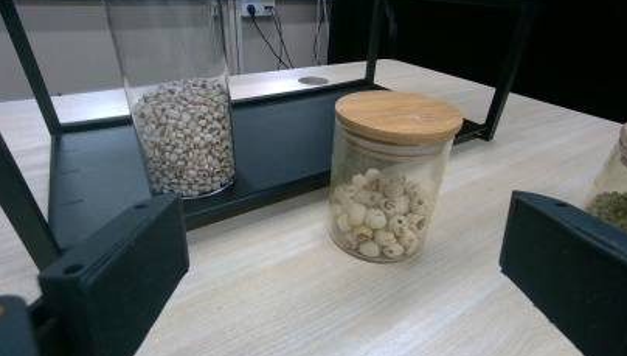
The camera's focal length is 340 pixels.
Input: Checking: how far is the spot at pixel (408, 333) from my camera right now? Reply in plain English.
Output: The camera is separated from the spot at pixel (408, 333) by 16.4 centimeters.
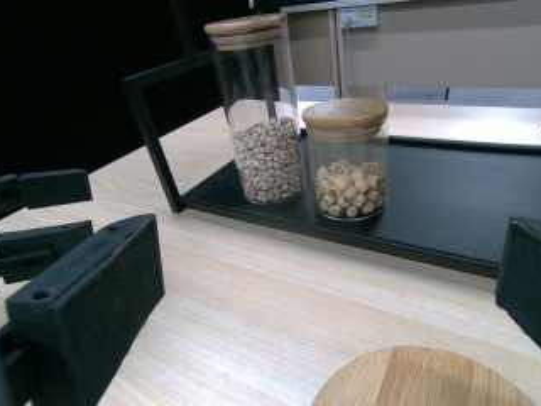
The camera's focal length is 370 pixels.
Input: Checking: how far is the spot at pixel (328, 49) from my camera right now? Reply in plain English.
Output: The camera is separated from the spot at pixel (328, 49) by 191.3 centimeters.
